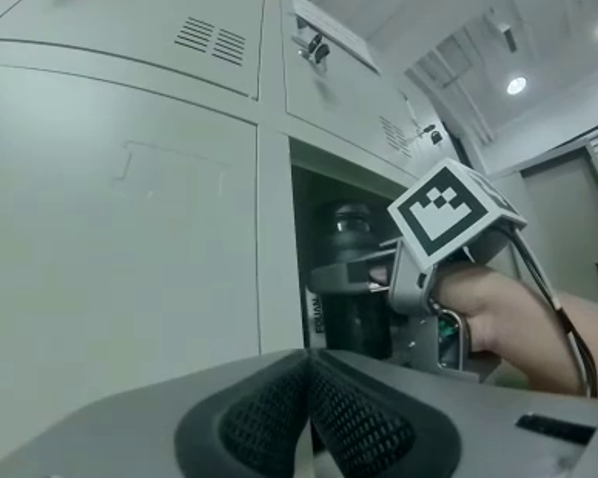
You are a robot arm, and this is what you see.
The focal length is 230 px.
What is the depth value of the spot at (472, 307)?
145 millimetres
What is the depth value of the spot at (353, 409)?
74 millimetres
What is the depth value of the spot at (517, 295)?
132 millimetres
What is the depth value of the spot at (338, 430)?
80 millimetres
